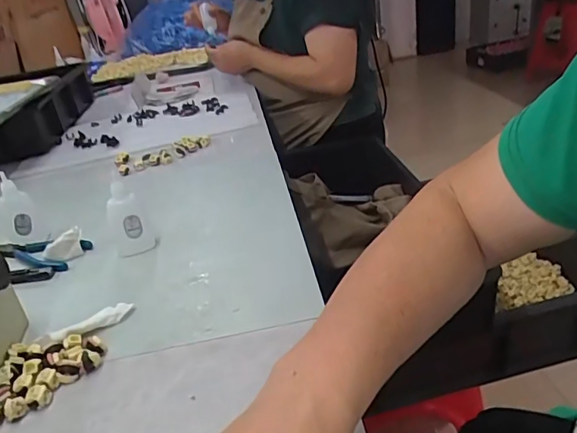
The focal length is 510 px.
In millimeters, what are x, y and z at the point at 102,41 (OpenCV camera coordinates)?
(-692, -653, 1900)

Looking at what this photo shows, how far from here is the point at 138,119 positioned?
102.3 centimetres

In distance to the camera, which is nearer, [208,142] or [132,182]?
[132,182]

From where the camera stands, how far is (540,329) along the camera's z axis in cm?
67.8

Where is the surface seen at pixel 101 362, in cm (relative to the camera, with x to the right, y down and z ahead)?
(-15.2, 11.8, 41.4)

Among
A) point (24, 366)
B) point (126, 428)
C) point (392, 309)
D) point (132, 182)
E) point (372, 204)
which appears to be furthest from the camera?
point (372, 204)

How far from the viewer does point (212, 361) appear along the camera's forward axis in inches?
15.48

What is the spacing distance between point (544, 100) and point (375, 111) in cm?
84.4

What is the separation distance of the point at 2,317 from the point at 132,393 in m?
0.152

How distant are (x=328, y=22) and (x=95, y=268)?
2.292 feet

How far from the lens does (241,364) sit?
0.390m

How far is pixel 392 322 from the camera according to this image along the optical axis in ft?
0.953

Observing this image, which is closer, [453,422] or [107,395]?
[107,395]

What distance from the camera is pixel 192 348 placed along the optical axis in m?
0.410

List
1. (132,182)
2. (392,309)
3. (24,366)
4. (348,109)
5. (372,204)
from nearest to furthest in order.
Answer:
1. (392,309)
2. (24,366)
3. (132,182)
4. (372,204)
5. (348,109)

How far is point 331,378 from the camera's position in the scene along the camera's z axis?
0.255 m

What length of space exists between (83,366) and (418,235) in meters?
0.277

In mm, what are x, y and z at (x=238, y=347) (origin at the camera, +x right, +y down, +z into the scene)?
(-39, 104, 404)

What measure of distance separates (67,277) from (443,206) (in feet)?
1.305

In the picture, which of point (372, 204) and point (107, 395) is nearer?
point (107, 395)

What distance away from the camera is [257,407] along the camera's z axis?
0.821ft

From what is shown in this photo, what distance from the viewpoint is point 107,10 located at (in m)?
1.767

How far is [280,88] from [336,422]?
89.5 centimetres
